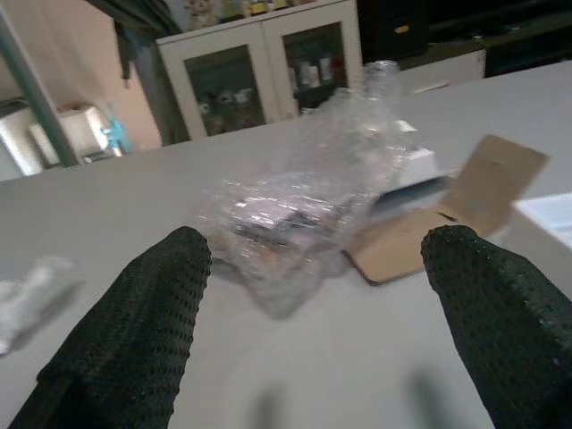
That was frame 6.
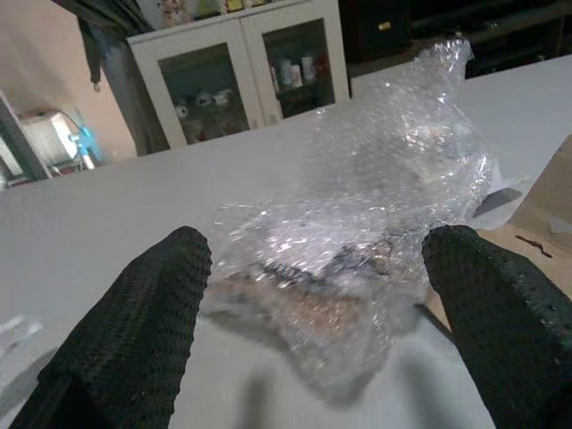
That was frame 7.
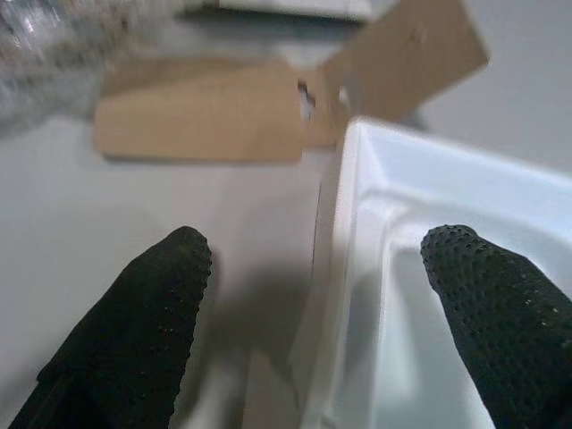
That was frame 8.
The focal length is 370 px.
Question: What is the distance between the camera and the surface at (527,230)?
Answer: 12.9 centimeters

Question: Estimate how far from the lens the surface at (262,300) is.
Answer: 12.0 centimeters

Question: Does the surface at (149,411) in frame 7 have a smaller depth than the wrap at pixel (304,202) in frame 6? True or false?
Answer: True

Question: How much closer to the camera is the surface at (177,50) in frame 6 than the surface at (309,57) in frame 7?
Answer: 15.9 centimeters

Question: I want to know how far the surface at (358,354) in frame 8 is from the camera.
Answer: 10.5 centimeters

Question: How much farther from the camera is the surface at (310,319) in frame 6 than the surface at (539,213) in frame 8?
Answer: 9.6 centimeters

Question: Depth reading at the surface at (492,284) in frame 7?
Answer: 7.4 centimeters

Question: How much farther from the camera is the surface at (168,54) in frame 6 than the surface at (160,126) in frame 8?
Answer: 86.0 centimeters

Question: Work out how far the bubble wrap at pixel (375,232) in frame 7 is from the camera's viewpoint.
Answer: 19.5 centimeters

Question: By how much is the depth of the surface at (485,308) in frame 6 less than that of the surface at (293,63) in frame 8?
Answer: 11.9 centimeters

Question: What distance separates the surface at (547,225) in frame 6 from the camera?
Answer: 19.3 centimeters

